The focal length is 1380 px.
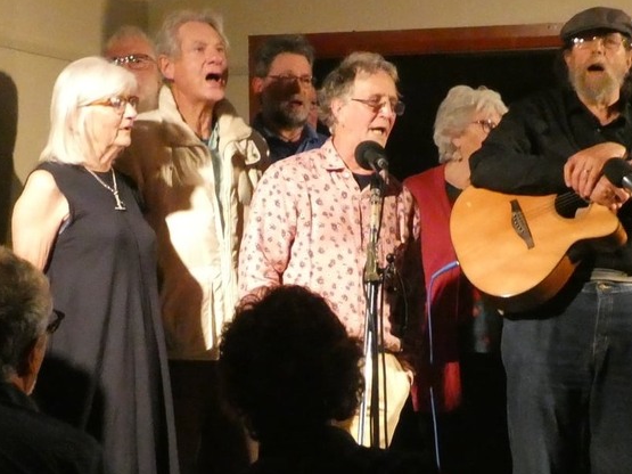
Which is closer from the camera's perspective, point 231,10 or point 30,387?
point 30,387

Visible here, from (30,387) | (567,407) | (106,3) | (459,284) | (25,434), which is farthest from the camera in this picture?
(106,3)

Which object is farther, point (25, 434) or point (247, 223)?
point (247, 223)

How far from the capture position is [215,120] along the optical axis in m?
4.24

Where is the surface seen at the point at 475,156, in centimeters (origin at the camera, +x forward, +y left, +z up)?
(381, -44, 22)

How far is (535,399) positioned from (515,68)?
127 inches

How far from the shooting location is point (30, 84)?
5222 mm

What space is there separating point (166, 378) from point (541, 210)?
111 cm

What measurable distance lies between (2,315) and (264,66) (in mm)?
2647

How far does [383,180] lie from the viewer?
12.2ft

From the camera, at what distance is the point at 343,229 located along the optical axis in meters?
3.83

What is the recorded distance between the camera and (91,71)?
3.65m

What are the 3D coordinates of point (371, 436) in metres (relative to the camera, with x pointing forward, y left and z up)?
(3.53, -0.14, -0.51)

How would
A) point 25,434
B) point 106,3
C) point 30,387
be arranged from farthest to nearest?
point 106,3 → point 30,387 → point 25,434

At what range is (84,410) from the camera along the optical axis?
3.57 meters

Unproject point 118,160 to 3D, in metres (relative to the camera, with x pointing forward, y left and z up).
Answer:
(4.05, 0.57, 0.22)

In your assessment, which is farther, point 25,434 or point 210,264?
point 210,264

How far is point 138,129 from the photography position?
13.4 ft

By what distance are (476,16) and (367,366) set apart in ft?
9.36

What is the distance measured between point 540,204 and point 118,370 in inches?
47.6

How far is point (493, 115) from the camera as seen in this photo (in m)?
4.67

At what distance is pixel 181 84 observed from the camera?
420cm

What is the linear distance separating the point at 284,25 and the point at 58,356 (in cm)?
298
